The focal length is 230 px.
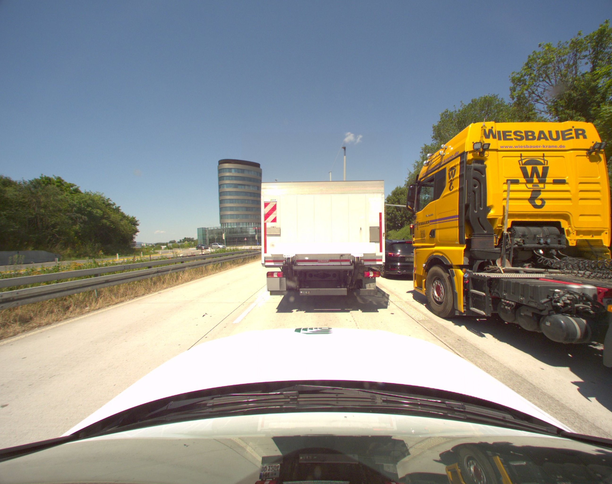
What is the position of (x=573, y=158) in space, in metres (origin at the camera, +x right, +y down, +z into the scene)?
(4.60, -1.42, 4.00)

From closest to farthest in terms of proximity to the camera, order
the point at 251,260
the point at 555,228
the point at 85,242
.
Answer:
the point at 555,228, the point at 251,260, the point at 85,242

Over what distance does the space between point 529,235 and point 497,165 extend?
1285mm

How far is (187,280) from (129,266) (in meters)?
2.35

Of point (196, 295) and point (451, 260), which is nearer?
point (451, 260)

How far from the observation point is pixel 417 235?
5661mm

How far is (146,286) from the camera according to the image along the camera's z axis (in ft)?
25.2

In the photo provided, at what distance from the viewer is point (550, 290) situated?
9.09 ft

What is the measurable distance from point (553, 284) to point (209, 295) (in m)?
7.33

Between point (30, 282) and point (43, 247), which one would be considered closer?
point (30, 282)

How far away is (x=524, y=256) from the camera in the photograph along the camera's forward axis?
4136 millimetres

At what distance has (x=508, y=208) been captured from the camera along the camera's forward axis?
13.0 ft

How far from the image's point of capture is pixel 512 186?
3979 mm

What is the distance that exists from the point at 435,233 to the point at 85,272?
8.61 metres

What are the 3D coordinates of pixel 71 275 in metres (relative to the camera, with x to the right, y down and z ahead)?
(-5.82, 0.84, 5.59)

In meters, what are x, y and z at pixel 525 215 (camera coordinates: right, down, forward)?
(3.74, -0.44, 3.99)

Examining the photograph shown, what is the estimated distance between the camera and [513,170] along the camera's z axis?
4.01m

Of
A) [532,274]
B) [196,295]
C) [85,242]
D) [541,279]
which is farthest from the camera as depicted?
[85,242]

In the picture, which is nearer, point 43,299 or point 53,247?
point 43,299

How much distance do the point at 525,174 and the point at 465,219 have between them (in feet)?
4.09

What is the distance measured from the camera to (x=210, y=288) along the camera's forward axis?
7841 millimetres

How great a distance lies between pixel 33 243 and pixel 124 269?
1008 inches

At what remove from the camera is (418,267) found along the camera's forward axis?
18.3ft
